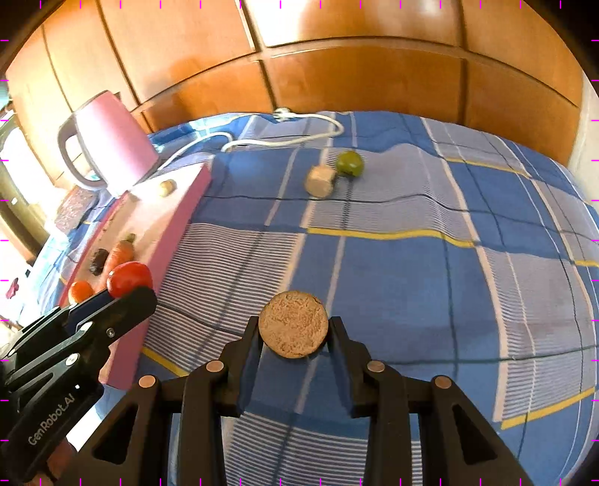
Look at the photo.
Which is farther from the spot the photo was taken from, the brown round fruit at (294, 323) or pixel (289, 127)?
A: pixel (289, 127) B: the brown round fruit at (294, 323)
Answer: A: pixel (289, 127)
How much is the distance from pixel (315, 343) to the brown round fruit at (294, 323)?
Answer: 0.014 m
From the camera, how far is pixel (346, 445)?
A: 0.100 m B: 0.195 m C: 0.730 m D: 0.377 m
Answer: A: 0.100 m
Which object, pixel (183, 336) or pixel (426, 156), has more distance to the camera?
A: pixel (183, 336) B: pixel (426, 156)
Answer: B: pixel (426, 156)
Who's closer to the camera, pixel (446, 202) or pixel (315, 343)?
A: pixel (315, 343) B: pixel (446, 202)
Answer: A: pixel (315, 343)
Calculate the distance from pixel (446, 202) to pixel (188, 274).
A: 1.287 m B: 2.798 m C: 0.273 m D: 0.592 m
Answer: C: 0.273 m
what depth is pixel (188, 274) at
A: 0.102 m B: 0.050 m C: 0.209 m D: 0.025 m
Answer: C: 0.209 m
